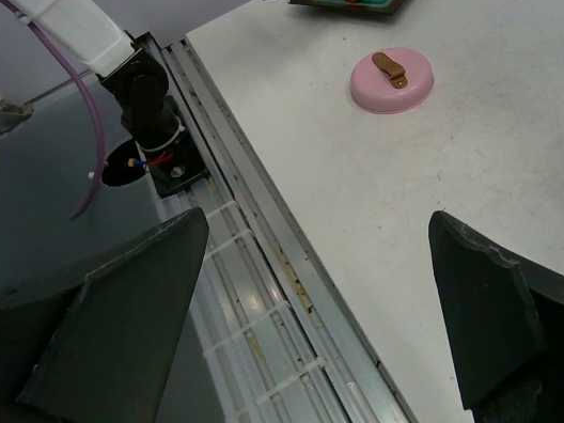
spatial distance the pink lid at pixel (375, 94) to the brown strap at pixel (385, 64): 4.9 cm
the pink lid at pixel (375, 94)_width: 10.4 cm
